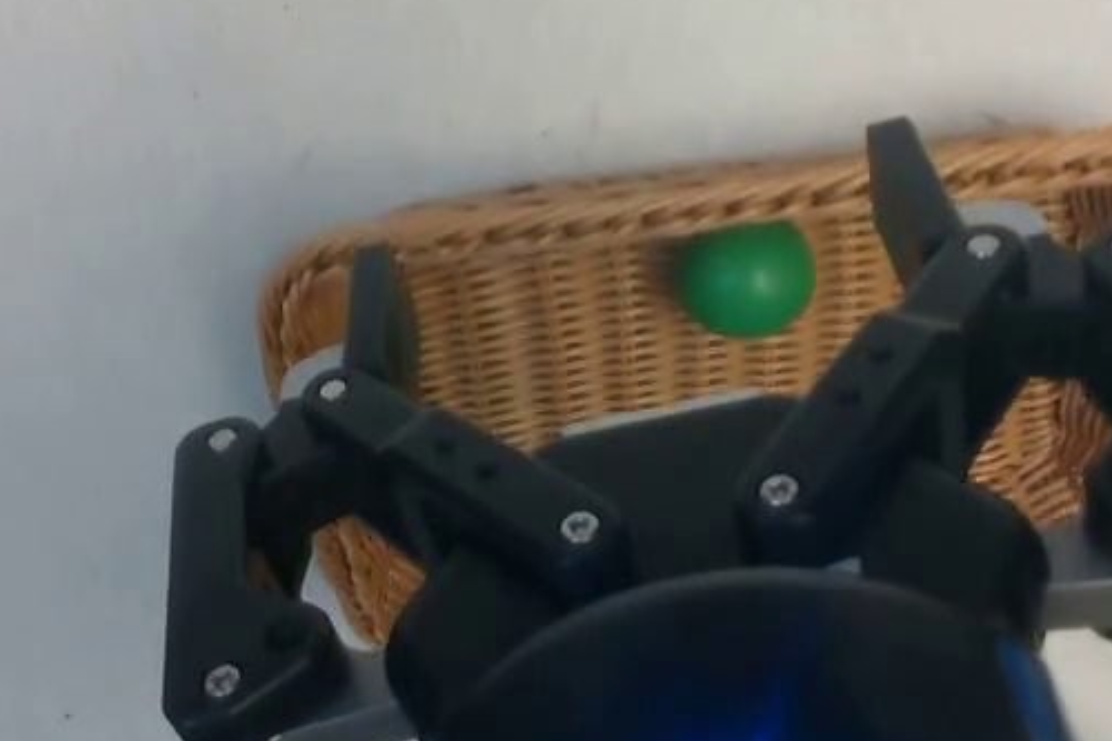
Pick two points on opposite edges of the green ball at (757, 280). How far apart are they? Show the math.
Real span ≈ 4.3 cm
Endpoints: (677, 280), (815, 280)
Span in the image = 815 − 677 = 138 px
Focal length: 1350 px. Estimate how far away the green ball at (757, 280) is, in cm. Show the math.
Distance from the camera = focal length × real span ÷ span in the image = 1350 × 4.3 ÷ 138 = 42.1 cm
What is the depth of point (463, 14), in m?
0.428
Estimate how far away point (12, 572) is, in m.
0.569
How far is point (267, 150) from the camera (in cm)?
45.7
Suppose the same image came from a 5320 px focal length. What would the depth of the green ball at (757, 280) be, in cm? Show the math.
Distance from the camera = focal length × real span ÷ span in the image = 5320 × 4.3 ÷ 138 = 165.8 cm
